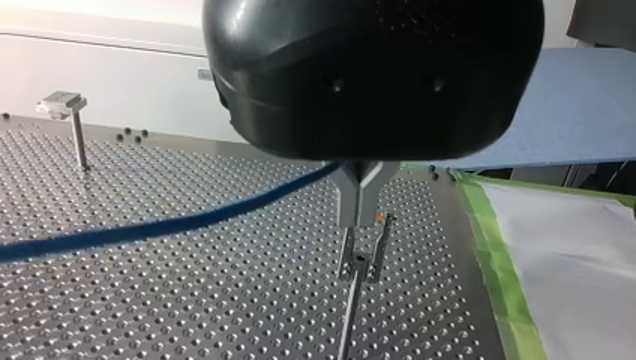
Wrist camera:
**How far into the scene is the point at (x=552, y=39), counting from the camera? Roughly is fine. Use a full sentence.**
Seen from the camera, the point at (x=552, y=39) lies at a depth of 128 cm.

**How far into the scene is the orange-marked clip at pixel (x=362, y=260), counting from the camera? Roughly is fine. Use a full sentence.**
Seen from the camera, the orange-marked clip at pixel (x=362, y=260) lies at a depth of 34 cm.

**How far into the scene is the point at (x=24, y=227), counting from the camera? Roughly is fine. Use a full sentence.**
Seen from the camera, the point at (x=24, y=227) lies at a depth of 52 cm.

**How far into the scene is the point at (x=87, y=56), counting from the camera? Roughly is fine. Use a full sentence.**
Seen from the camera, the point at (x=87, y=56) lies at a depth of 119 cm.

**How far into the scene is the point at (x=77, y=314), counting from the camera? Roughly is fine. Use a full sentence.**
Seen from the camera, the point at (x=77, y=314) lies at a depth of 42 cm.

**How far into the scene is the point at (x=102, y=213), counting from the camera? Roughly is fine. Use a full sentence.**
Seen from the camera, the point at (x=102, y=213) lies at a depth of 57 cm.

